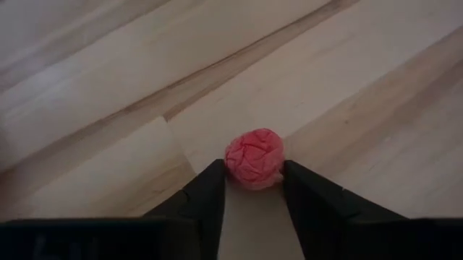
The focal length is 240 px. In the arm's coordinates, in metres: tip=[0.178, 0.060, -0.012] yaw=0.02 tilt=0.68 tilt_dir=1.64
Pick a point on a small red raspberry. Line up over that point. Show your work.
Small red raspberry: pixel (253, 158)
Spot straight below the gripper: (254, 173)
Offset right in the picture: about -0.001 m
Offset up in the picture: about 0.005 m
Picture right, in the arm's axes = (cos(yaw), sin(yaw)) = (cos(0.02), sin(0.02)) = (1.000, 0.020)
Picture up, in the arm's axes = (-sin(yaw), cos(yaw)) = (-0.020, 1.000)
Move = offset right * picture right + offset up * picture up = -0.001 * (1.000, 0.020) + 0.005 * (-0.020, 1.000) = (-0.001, 0.005) m
Target = tip + move = (0.178, 0.060) + (-0.001, 0.005) = (0.177, 0.065) m
Length of the move = sqrt((-0.001)^2 + 0.005^2) = 0.005 m
Lined up to begin with (within 0.02 m)? 0.005 < 0.02, so yes
